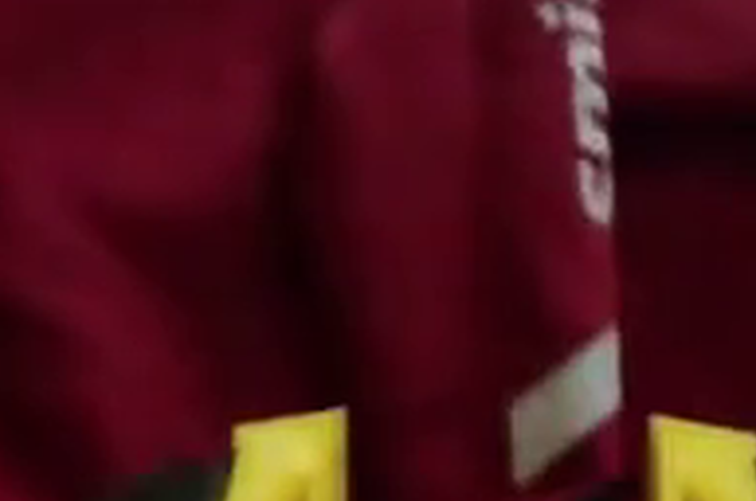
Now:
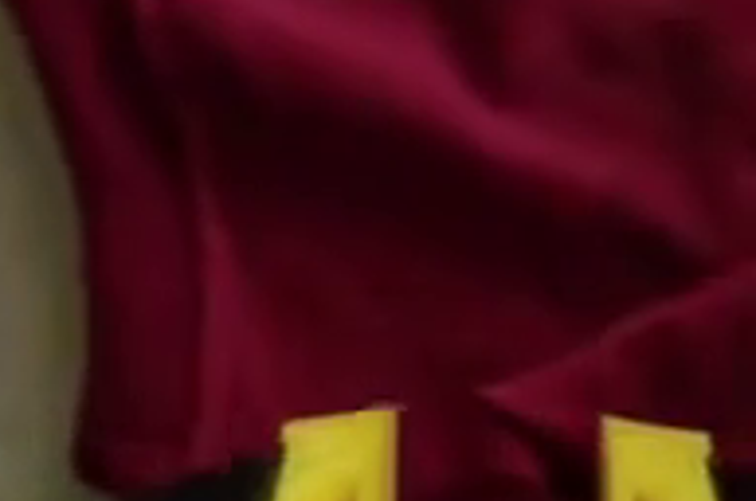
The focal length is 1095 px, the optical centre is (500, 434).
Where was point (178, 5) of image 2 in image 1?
out of view
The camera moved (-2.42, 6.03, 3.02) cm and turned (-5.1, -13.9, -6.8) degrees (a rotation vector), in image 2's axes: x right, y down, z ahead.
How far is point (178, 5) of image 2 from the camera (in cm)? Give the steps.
Match in image 1: out of view, so can't triangulate
Depth by eye ≈ 16.6 cm
